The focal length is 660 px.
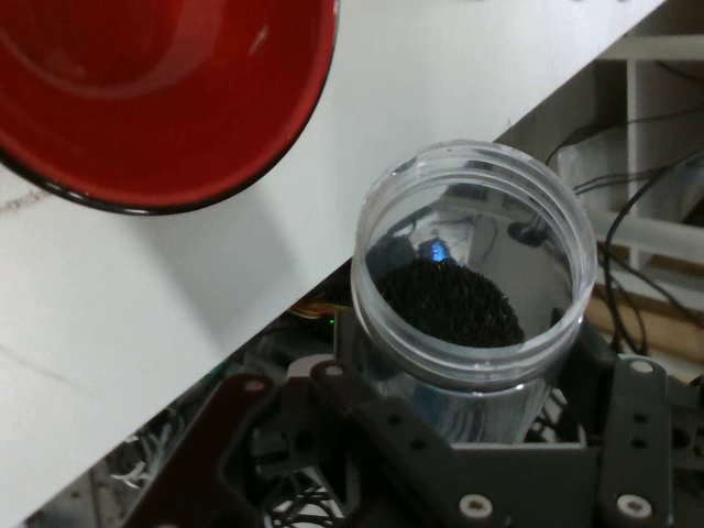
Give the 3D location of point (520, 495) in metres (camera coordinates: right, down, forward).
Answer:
(0.027, 0.037, 0.106)

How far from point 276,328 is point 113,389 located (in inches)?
15.95

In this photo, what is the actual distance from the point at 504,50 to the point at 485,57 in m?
0.021

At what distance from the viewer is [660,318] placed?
1587 millimetres

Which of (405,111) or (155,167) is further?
(405,111)

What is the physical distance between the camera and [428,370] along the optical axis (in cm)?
16.0

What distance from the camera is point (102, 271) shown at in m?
0.293

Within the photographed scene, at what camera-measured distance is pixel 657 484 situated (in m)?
0.103

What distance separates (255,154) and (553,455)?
7.14 inches

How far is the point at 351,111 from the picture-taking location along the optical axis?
1.211 feet

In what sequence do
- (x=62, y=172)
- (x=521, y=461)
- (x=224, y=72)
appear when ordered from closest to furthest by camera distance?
(x=521, y=461), (x=62, y=172), (x=224, y=72)

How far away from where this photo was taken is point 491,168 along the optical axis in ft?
0.617

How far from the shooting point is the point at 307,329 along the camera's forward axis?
0.724m

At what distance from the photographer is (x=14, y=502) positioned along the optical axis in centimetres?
29.1

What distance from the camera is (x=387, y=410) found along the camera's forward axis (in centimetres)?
12.1

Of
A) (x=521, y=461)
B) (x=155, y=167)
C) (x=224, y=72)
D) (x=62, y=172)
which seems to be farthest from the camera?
(x=224, y=72)

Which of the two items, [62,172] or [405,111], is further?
[405,111]

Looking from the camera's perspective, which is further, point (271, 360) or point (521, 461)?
point (271, 360)

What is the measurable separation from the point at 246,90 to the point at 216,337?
13.0 cm

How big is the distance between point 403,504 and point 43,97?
205mm

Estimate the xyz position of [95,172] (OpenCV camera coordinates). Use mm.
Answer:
(-88, -31, 228)

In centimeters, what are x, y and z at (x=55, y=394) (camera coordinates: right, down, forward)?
(-12.9, 5.7, 29.2)

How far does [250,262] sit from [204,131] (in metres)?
0.093
